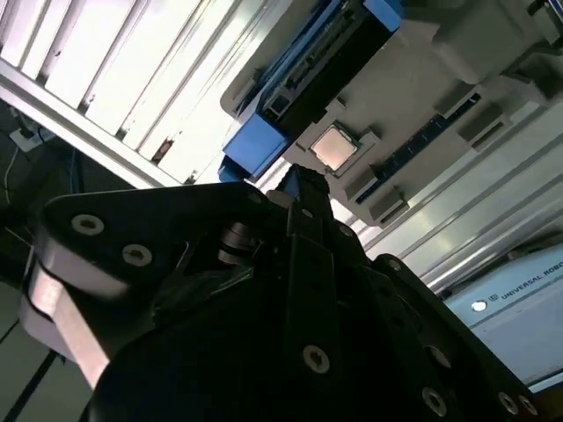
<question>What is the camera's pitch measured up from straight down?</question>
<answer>About 31°</answer>
